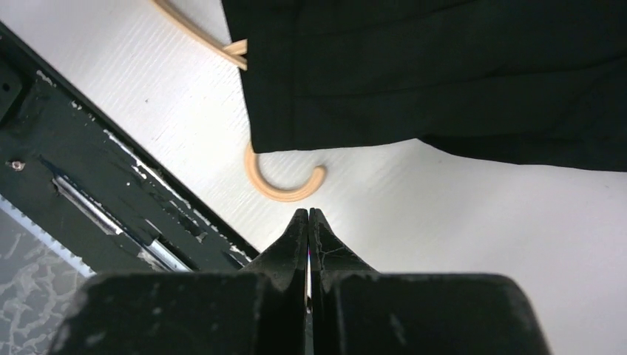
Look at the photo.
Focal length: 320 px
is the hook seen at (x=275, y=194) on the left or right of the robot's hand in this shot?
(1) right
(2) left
2
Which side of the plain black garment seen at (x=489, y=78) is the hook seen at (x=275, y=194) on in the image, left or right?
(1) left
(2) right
1
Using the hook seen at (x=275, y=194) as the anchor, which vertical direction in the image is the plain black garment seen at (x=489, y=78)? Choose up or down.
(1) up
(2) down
1
